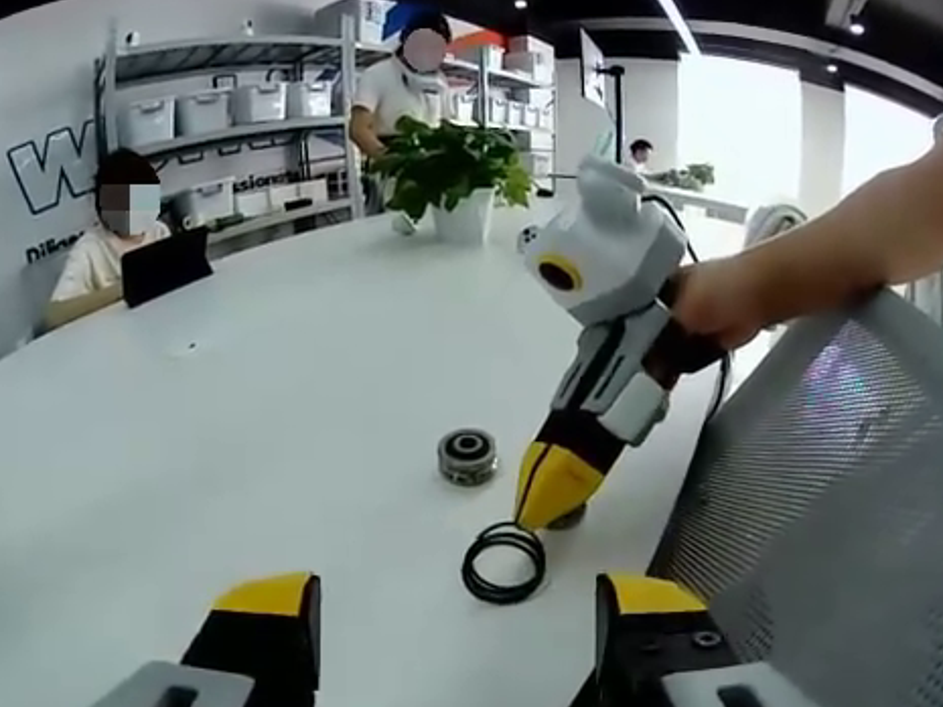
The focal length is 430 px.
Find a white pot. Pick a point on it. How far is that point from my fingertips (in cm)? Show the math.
Where the fingertips would meet: pixel (486, 584), depth ≈ 11.6 cm
White pot: pixel (463, 225), depth ≈ 91.5 cm
Forward = object depth − fingertip depth = 91.5 − 11.6 = 79.9 cm
Right of the fingertips ≈ -2.9 cm
Down from the fingertips ≈ -41.4 cm
Straight-line distance = √(forward² + right² + down²) = √(79.9² + (-2.9)² + (-41.4)²) = 90.0 cm
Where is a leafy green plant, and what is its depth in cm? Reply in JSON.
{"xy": [434, 165], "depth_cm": 82.4}
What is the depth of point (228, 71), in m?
1.863
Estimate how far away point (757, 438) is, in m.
0.262
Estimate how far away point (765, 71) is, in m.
3.240
